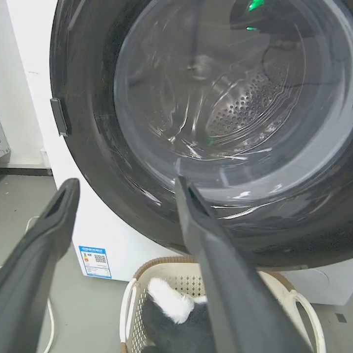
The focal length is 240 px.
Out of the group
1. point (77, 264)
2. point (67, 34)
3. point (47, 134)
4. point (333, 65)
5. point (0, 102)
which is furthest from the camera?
point (0, 102)

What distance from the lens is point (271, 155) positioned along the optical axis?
1.361ft

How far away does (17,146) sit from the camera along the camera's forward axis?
3.413 feet

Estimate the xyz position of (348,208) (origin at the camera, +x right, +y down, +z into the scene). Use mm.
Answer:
(230, 43, 360)

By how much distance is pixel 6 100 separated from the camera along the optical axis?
0.92 m

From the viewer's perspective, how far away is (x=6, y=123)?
38.55 inches

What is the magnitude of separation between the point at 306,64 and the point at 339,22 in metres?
0.06

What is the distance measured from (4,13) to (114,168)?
2.837 feet

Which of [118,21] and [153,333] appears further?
[153,333]

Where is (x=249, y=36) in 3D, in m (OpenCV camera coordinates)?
(0.101, -0.195, 0.343)

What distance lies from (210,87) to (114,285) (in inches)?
20.84

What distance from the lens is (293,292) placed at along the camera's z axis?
17.80 inches

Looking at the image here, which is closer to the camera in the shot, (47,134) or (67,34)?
(67,34)

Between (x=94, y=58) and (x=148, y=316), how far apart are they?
47.2 cm

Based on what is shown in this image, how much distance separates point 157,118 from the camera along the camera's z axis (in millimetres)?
408

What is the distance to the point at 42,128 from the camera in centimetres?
38.9

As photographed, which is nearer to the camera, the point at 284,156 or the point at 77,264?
the point at 284,156

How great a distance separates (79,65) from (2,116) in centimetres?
92.6

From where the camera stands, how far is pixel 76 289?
60.0cm

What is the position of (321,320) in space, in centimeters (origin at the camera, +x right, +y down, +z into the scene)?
(31.1, 31.3, 56.7)

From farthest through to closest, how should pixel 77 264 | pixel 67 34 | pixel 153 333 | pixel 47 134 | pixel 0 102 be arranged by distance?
pixel 0 102 → pixel 77 264 → pixel 153 333 → pixel 47 134 → pixel 67 34

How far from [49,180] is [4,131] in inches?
12.37

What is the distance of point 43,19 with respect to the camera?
1.009 feet
